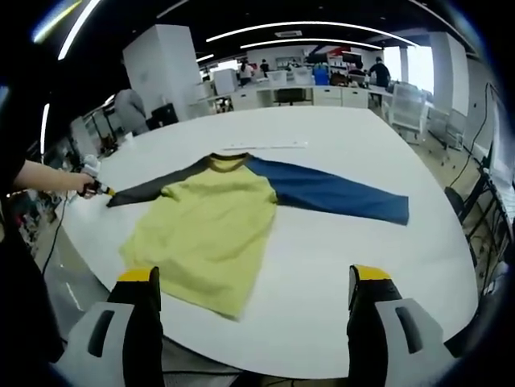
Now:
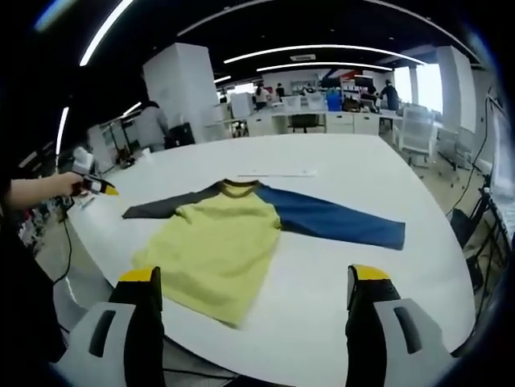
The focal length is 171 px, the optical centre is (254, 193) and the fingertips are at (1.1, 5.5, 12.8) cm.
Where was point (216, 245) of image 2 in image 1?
[206, 225]
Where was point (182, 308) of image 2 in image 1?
[175, 300]
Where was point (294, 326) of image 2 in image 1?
[298, 314]
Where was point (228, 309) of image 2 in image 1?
[223, 298]
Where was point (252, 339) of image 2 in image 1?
[251, 331]
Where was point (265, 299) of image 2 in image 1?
[263, 284]
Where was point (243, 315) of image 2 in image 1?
[240, 304]
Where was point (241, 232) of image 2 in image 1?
[232, 209]
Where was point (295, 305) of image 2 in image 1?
[297, 289]
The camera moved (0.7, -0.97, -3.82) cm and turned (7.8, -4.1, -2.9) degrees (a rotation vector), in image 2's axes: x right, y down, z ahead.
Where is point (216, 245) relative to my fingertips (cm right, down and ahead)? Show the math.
Same point in image 1: (206, 225)
Lens distortion: small
Corrected for the turn = (206, 225) rotated by (-7.8, 4.1, 2.9) degrees = (215, 247)
Disparity in y = 247 - 245 = 2 px, too small to triangulate
Depth ≈ 36.7 cm
Right of the camera ≈ -8.6 cm
Down from the camera ≈ 11.6 cm
Offset = (right, down, depth) - fingertips = (-8.6, 11.6, 36.7) - (1.1, 5.5, 12.8) = (-9.7, 6.1, 23.9) cm
Between the fingers? no
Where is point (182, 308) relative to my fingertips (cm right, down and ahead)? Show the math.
Same point in image 1: (175, 300)
Lens distortion: too large to triangulate
Depth ≈ 24.2 cm
Right of the camera ≈ -13.3 cm
Down from the camera ≈ 21.1 cm
Offset = (right, down, depth) - fingertips = (-13.3, 21.1, 24.2) - (1.1, 5.5, 12.8) = (-14.4, 15.6, 11.4) cm
Between the fingers? no
